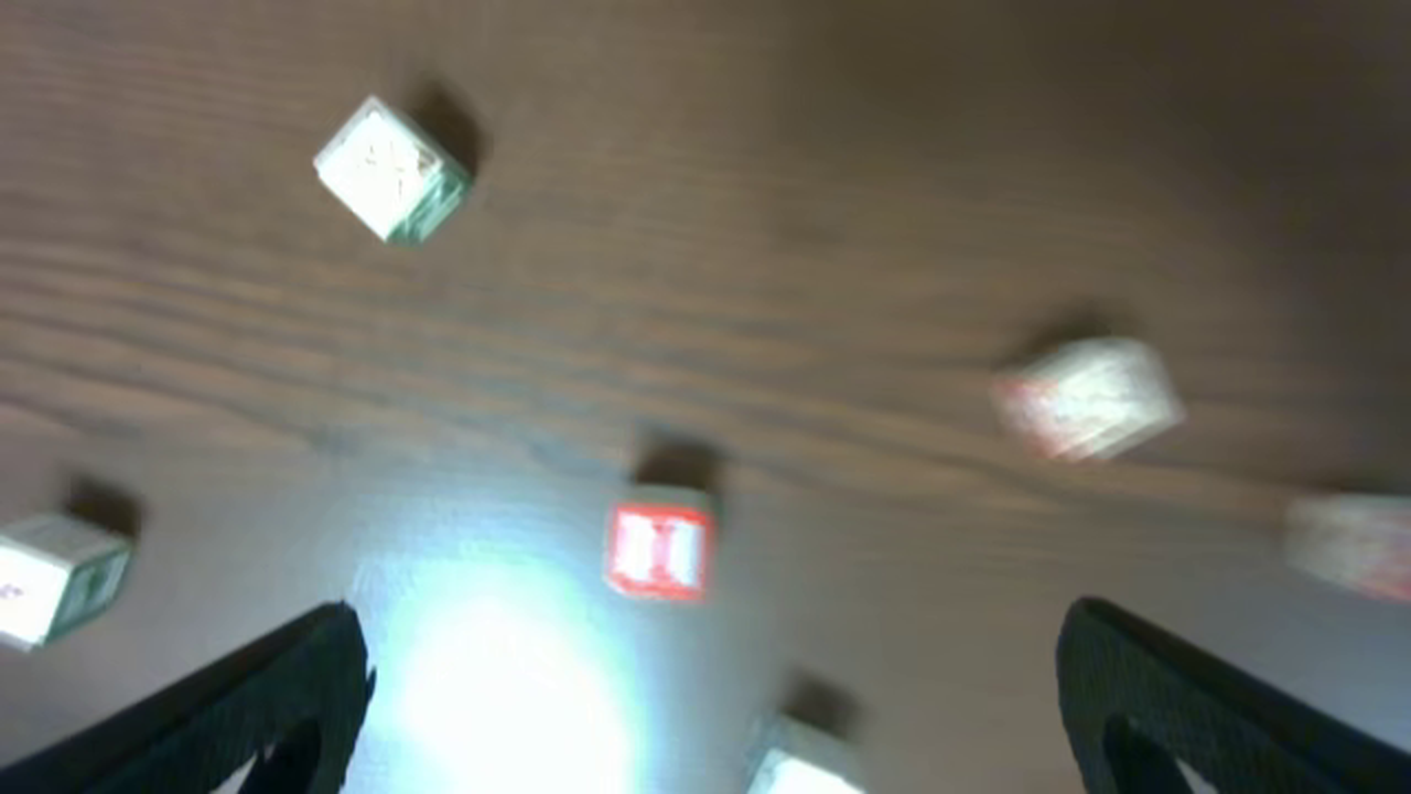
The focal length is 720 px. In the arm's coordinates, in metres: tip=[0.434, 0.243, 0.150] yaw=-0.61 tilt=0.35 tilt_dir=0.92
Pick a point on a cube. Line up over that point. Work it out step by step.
Cube: at (384, 166)
Going straight down, the gripper lands at: (695, 452)
Offset right in the picture: about -0.101 m
Offset up in the picture: about 0.097 m
Picture right, in the arm's axes = (cos(yaw), sin(yaw)) = (cos(-0.61), sin(-0.61)) = (0.820, -0.573)
Picture up, in the arm's axes = (-sin(yaw), cos(yaw)) = (0.573, 0.820)
Move = offset right * picture right + offset up * picture up = -0.101 * (0.820, -0.573) + 0.097 * (0.573, 0.820) = (-0.027, 0.137) m
New position = tip + move = (0.434, 0.243) + (-0.027, 0.137) = (0.407, 0.380) m
Distance to move = sqrt((-0.027)^2 + 0.137^2) = 0.140 m
Lined up before the move (within 0.02 m)? 0.140 >= 0.02, so no
